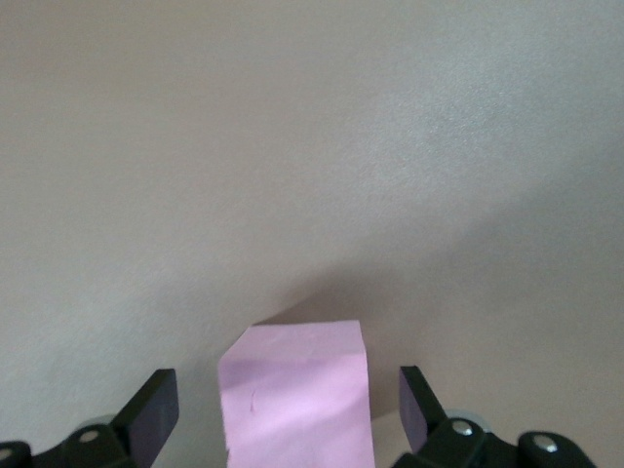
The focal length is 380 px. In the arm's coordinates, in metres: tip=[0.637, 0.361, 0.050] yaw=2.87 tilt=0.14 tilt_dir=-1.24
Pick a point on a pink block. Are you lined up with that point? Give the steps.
Pink block: at (293, 380)
Where the gripper would land: (289, 372)
Offset right in the picture ≈ 0.002 m
Offset up in the picture ≈ 0.000 m
Picture right, in the arm's axes = (cos(yaw), sin(yaw)) = (cos(2.87), sin(2.87)) = (-0.963, 0.268)
Picture up, in the arm's axes = (-sin(yaw), cos(yaw)) = (-0.268, -0.963)
Move = offset right · picture right + offset up · picture up = 0.002 · (-0.963, 0.268) + 0.000 · (-0.268, -0.963) = (-0.002, 0.001) m
Target = tip + move = (0.637, 0.361) + (-0.002, 0.001) = (0.635, 0.362) m
Distance to move = √((-0.002)² + 0.001²) = 0.002 m
Lined up (within 0.02 m)? 0.002 < 0.02, so yes
